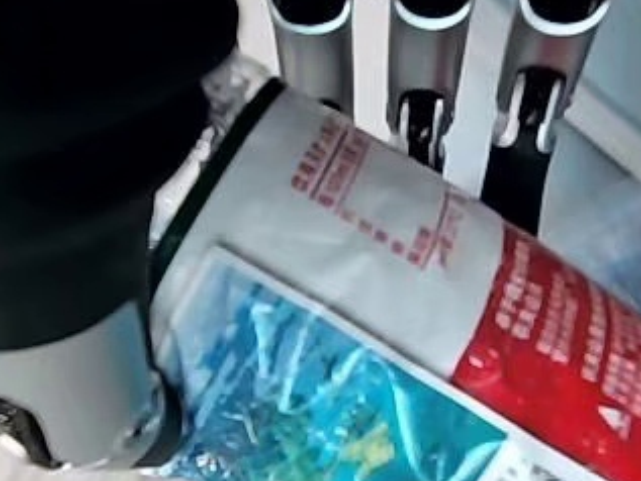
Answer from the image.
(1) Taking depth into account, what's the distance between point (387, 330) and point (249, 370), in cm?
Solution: Close to 1.8 centimetres.
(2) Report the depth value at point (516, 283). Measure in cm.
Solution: The camera is 8.8 centimetres from point (516, 283).
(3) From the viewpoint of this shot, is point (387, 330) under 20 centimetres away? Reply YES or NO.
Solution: YES
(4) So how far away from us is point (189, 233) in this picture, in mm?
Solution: Point (189, 233) sits about 77 millimetres away.
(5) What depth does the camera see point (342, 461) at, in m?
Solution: 0.081 metres or so.
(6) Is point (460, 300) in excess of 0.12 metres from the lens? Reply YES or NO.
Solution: NO
